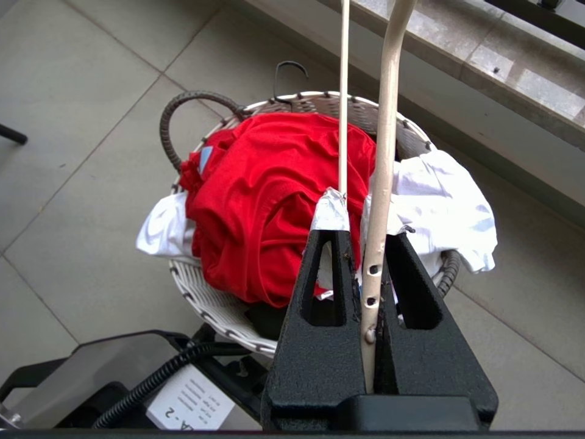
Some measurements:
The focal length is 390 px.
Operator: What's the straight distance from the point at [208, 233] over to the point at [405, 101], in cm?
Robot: 55.6 cm
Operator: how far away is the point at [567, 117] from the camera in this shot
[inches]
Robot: 19.5 in
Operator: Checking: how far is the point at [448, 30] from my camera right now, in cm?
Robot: 56.5 cm
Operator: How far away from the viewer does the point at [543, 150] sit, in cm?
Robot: 58.9 cm
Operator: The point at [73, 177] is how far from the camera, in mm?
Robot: 1019 mm
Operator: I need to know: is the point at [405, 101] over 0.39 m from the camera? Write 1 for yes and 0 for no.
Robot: 1
